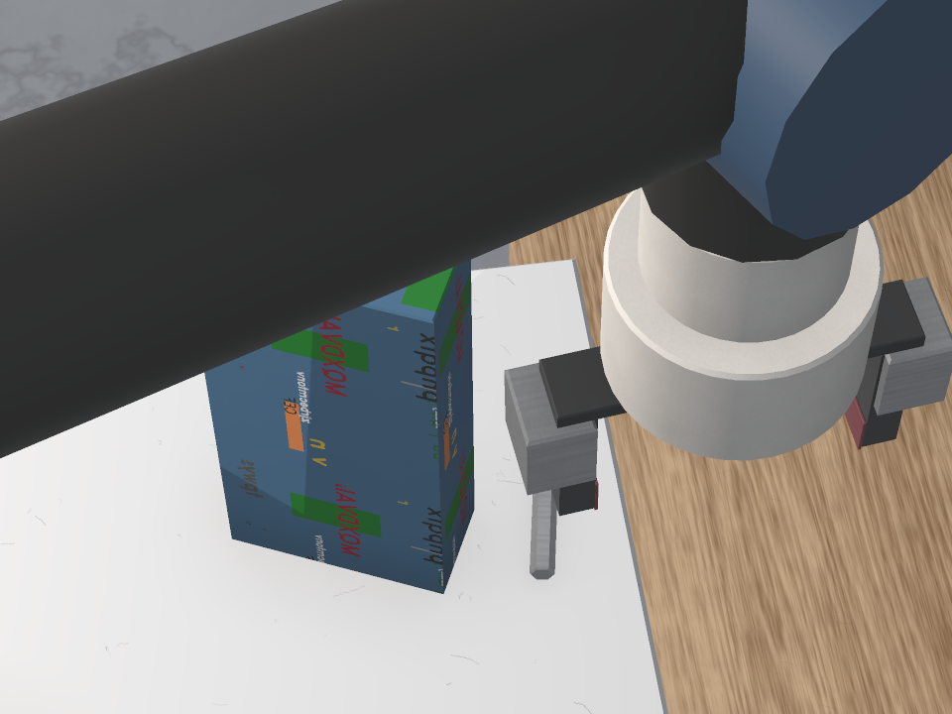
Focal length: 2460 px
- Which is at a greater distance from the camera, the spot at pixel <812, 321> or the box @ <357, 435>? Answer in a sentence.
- The box @ <357, 435> is the more distant one.
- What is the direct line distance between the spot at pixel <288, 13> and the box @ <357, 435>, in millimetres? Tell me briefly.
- Roughly 454mm.
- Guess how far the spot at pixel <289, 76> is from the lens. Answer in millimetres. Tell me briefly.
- Somewhere near 497mm.
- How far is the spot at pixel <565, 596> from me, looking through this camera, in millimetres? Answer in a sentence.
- That's 943mm.
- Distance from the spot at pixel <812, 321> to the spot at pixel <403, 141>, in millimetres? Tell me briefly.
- Just about 198mm.
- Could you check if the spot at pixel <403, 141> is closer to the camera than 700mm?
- Yes
